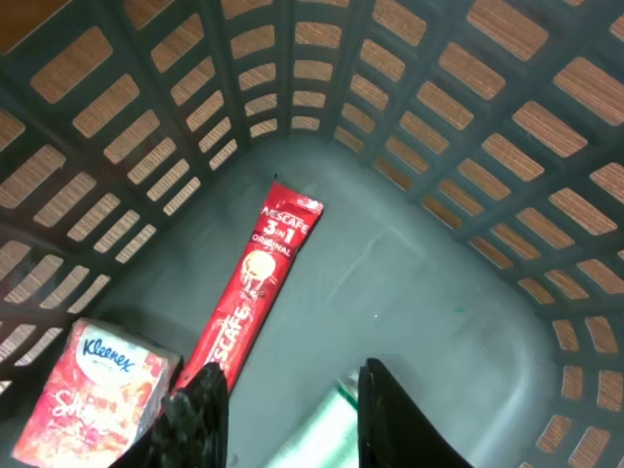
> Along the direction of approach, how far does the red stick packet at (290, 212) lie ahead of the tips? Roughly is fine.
Roughly 16 centimeters.
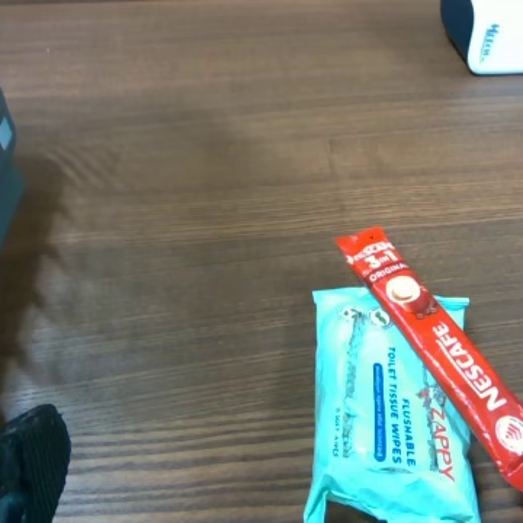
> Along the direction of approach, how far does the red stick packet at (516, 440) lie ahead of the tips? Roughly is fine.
Roughly 7 centimeters.
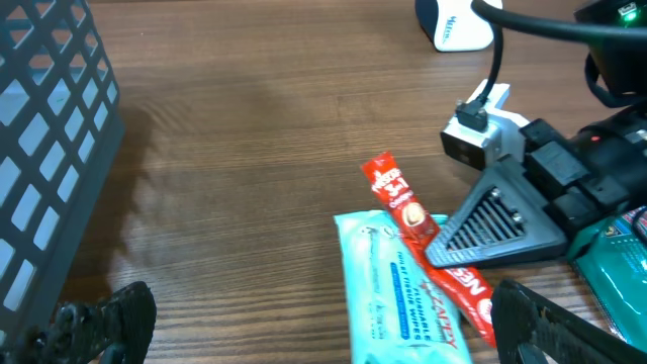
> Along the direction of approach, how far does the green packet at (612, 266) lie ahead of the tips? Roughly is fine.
Roughly 11 centimeters.
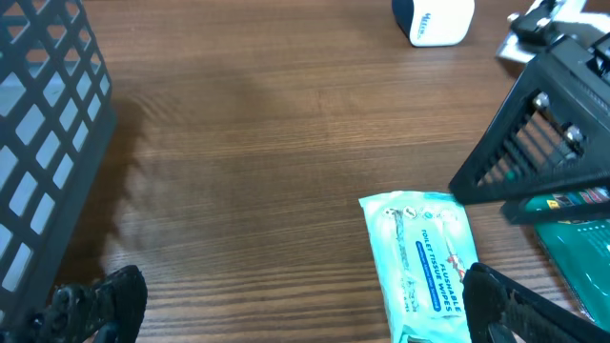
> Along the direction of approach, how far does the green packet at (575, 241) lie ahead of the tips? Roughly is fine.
Roughly 12 centimeters.
